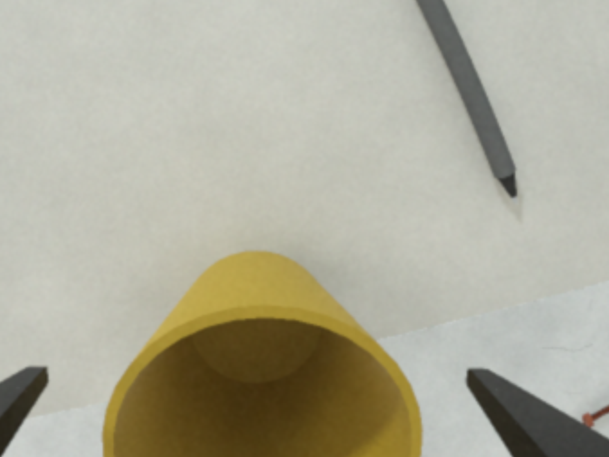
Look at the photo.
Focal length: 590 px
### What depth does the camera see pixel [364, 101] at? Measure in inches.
8.8 inches

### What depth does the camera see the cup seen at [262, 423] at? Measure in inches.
8.4 inches

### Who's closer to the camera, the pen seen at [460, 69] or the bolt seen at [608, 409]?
the pen

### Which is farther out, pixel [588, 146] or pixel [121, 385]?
pixel [588, 146]

